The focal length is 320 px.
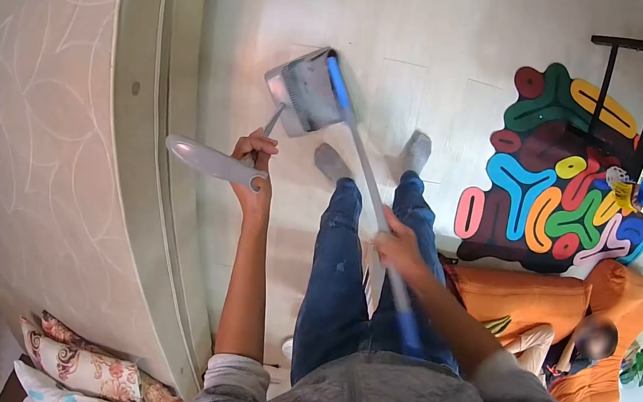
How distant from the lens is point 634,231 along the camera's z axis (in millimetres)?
1043

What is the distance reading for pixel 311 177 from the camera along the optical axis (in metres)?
1.091

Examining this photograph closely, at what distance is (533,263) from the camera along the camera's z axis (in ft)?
3.892

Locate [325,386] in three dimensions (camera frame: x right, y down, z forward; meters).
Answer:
(0.002, 0.166, 0.255)

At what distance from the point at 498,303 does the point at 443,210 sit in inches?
16.53

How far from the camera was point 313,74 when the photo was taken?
950mm

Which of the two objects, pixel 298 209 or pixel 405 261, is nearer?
pixel 405 261

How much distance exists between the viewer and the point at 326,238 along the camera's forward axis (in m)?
0.730

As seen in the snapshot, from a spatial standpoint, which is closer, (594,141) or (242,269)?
(242,269)

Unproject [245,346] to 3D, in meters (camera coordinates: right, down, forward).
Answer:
(-0.096, 0.181, 0.367)

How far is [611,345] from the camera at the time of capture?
3.326ft

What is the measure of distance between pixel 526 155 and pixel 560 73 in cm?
34.0

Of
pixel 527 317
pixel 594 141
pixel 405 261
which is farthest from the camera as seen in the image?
pixel 527 317

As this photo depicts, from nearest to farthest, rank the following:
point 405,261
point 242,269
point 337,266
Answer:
point 242,269 < point 405,261 < point 337,266

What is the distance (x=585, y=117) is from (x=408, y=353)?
3.670ft

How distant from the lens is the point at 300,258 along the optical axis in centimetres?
118.5

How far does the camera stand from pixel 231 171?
0.358 m

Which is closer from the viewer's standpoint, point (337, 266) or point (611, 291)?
point (337, 266)

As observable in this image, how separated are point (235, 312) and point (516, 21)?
45.64 inches

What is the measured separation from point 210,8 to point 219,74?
230 mm

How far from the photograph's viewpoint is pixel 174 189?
93.3 centimetres

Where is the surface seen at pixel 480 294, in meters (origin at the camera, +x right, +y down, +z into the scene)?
(0.575, 0.341, 1.034)

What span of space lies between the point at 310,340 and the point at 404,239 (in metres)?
0.236
